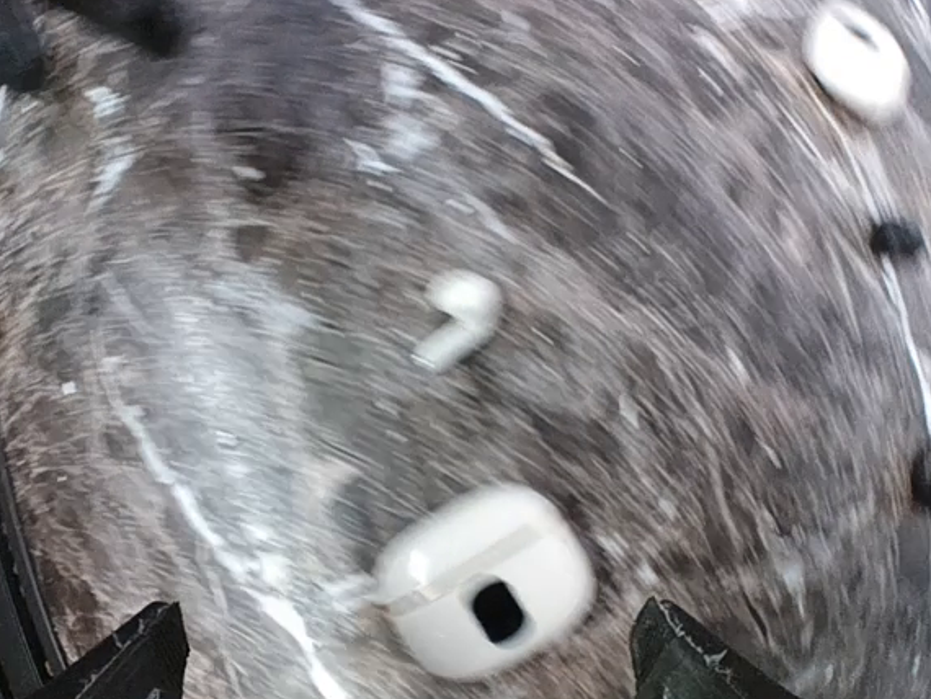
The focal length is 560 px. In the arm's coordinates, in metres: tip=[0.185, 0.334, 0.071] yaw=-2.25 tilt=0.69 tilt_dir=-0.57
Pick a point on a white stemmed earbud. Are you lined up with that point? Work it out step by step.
White stemmed earbud: pixel (467, 298)
Where the gripper would land, going straight down: (425, 599)
Error right in the picture ≈ 0.013 m
Error up in the picture ≈ 0.083 m
Picture right, in the arm's axes = (cos(yaw), sin(yaw)) = (cos(-2.25), sin(-2.25)) = (-0.628, -0.778)
Picture up, in the arm's axes = (-sin(yaw), cos(yaw)) = (0.778, -0.628)
Move = error right × picture right + error up × picture up = 0.013 × (-0.628, -0.778) + 0.083 × (0.778, -0.628) = (0.056, -0.062) m
Goal = tip + move = (0.185, 0.334) + (0.056, -0.062) = (0.241, 0.272) m
Length of the move = √(0.056² + (-0.062)²) = 0.084 m
Lined up (within 0.02 m)? 0.084 ≥ 0.02, so no
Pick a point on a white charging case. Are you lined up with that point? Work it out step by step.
White charging case: pixel (485, 580)
Where the gripper would land, going straight down: (425, 599)
Error right in the picture ≈ 0.015 m
Error up in the picture ≈ 0.005 m
Picture right, in the arm's axes = (cos(yaw), sin(yaw)) = (cos(-2.25), sin(-2.25)) = (-0.628, -0.778)
Picture up, in the arm's axes = (-sin(yaw), cos(yaw)) = (0.778, -0.628)
Move = error right × picture right + error up × picture up = 0.015 × (-0.628, -0.778) + 0.005 × (0.778, -0.628) = (-0.006, -0.015) m
Goal = tip + move = (0.185, 0.334) + (-0.006, -0.015) = (0.179, 0.319) m
Length of the move = √((-0.006)² + (-0.015)²) = 0.016 m
Lined up (within 0.02 m)? 0.016 < 0.02, so yes
